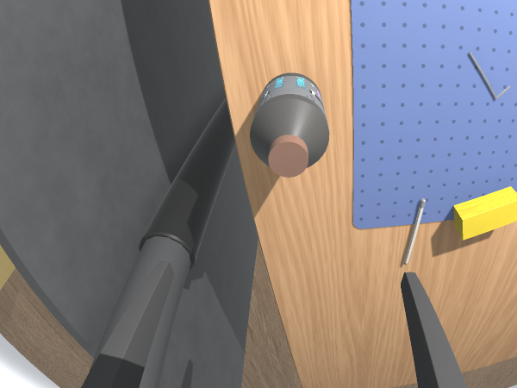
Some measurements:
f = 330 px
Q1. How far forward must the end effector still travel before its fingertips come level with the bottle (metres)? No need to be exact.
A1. 0.14 meters.

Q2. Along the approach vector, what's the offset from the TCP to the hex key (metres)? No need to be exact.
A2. 0.26 meters.

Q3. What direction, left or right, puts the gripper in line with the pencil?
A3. Right.

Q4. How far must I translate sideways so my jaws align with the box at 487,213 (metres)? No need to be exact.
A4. Right: 0.26 meters.

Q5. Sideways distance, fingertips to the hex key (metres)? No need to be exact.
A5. Right: 0.22 meters.

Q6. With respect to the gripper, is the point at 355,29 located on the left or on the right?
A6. Right.

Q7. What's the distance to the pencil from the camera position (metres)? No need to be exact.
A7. 0.46 meters.

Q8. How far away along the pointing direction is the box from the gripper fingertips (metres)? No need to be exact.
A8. 0.23 meters.

